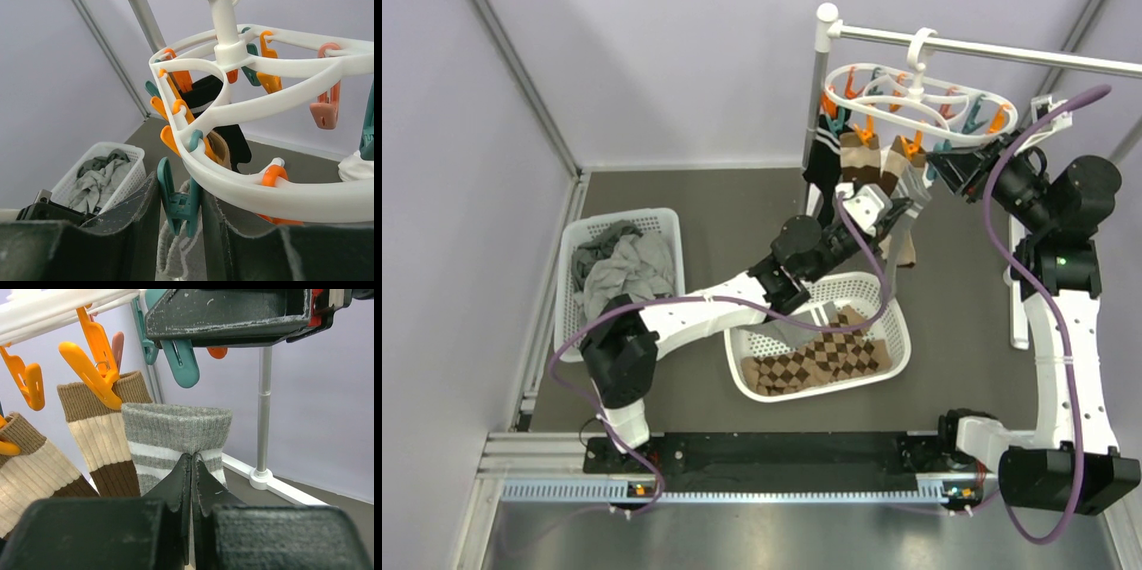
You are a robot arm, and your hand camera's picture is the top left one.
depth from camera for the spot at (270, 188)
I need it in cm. around 7.6 centimeters
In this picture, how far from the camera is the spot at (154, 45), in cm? around 29.1 centimeters
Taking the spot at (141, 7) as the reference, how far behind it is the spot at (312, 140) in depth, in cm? around 37.9 centimeters
